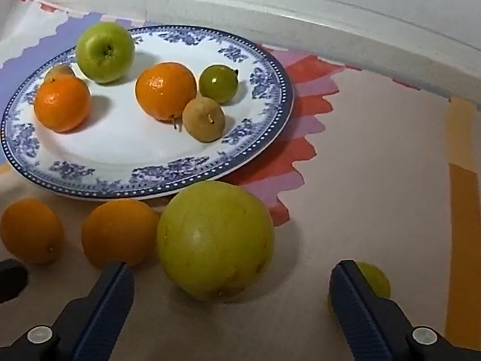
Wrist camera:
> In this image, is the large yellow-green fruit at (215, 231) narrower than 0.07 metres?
yes
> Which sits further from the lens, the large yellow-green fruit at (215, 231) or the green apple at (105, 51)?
The green apple, I'd say.
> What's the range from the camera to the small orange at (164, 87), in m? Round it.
Depth: 0.21 metres.
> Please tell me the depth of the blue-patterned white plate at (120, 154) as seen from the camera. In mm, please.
Close to 210 millimetres.
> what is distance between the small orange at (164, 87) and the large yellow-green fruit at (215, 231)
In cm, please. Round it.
About 12 centimetres apart.
